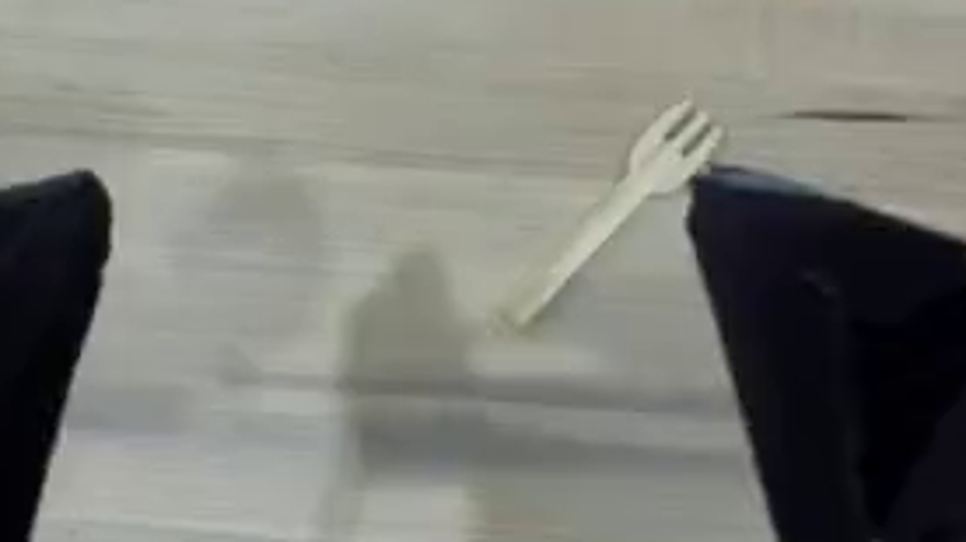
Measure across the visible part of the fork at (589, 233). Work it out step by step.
Real size: about 11.5 cm
Endpoints: (503, 320), (708, 115)
Apparent size = sqrt((708 - 503)^2 + (320 - 115)^2) = 290 px
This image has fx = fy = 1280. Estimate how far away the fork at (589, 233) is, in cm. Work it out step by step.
Depth = focal length * real size / apparent size = 1280 * 11.5 / 290 = 50.8 cm
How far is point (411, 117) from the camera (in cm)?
51.3
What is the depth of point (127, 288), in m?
0.505
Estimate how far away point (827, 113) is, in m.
0.510
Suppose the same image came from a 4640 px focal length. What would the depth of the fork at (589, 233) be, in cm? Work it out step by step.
Depth = focal length * real size / apparent size = 4640 * 11.5 / 290 = 184.0 cm
